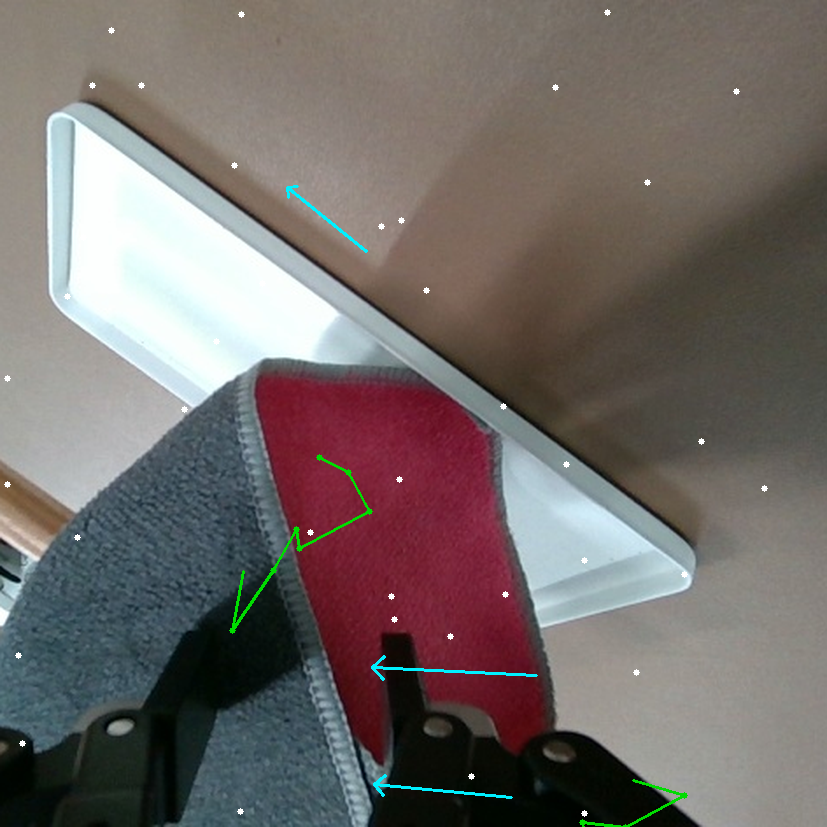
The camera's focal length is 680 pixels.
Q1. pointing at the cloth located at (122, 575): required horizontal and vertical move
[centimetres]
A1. left 4.0; up 2.6

